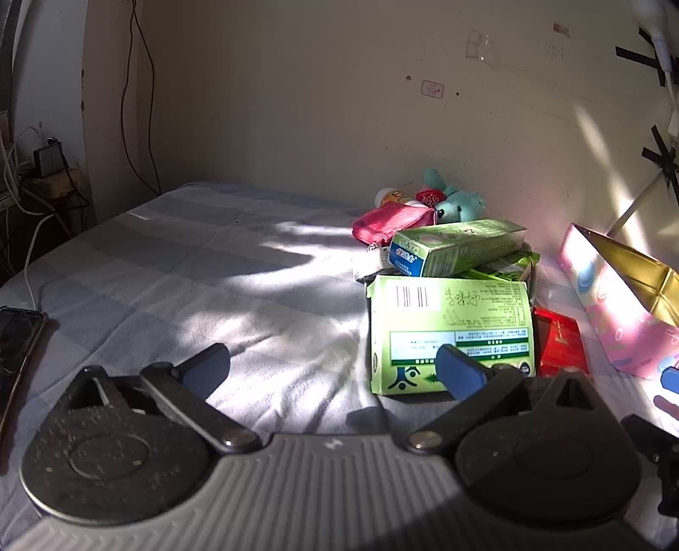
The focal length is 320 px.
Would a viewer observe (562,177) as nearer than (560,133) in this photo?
No

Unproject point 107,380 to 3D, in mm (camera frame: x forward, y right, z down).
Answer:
(73, -67, 32)

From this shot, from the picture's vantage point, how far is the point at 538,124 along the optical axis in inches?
14.92

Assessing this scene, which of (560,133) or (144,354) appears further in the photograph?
(560,133)

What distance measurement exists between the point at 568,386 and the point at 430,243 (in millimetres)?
178

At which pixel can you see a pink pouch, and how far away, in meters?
(394, 221), 0.343 meters

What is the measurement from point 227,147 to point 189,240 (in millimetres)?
254

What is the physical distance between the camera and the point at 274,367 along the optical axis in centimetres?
21.5

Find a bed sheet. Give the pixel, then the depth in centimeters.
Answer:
[254, 271], 31.5 centimeters

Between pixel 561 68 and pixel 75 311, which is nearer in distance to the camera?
pixel 75 311

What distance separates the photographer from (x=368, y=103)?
438 millimetres

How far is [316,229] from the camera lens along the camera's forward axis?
0.417 meters

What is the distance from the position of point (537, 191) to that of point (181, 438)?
0.559m

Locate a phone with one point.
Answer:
(18, 339)

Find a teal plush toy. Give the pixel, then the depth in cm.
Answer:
(458, 204), 42.6 cm

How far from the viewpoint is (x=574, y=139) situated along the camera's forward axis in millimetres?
367

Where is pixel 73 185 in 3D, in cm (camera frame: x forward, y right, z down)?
(40.1, -45.0, -15.2)

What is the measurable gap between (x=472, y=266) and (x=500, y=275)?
0.029 metres

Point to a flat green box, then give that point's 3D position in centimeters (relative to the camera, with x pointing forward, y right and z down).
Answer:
(450,322), at (20.4, 8.1, 3.4)

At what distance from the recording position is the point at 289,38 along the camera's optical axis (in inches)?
15.87

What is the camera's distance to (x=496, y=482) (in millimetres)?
43

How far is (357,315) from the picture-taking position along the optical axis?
272mm
